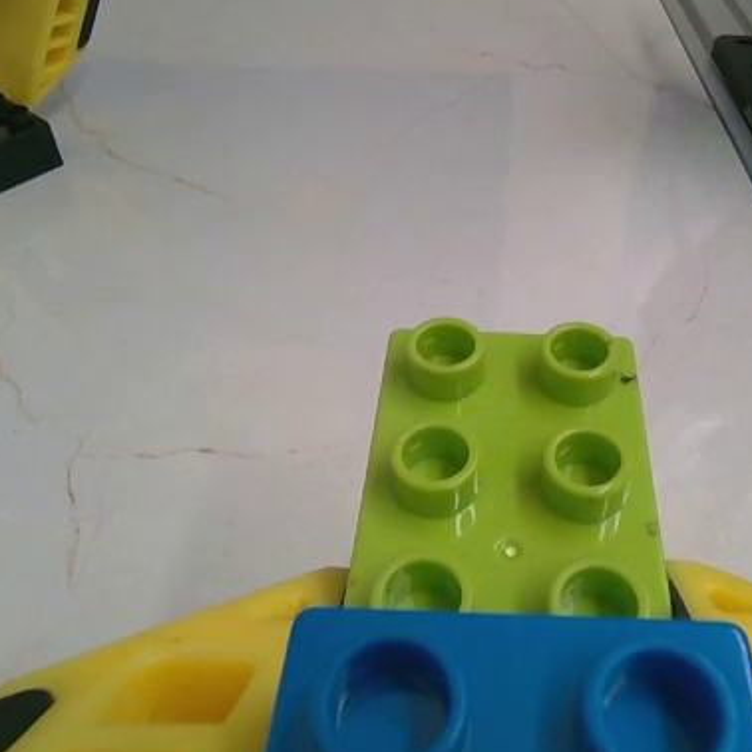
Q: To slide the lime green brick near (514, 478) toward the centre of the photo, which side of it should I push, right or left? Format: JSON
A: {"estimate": "right"}
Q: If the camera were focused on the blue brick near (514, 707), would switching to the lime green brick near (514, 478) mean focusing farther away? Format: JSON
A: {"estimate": "yes"}
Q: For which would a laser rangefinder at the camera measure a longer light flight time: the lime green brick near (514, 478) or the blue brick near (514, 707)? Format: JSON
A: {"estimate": "the lime green brick"}
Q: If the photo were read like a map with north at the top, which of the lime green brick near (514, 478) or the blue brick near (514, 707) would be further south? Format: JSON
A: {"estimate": "the blue brick"}
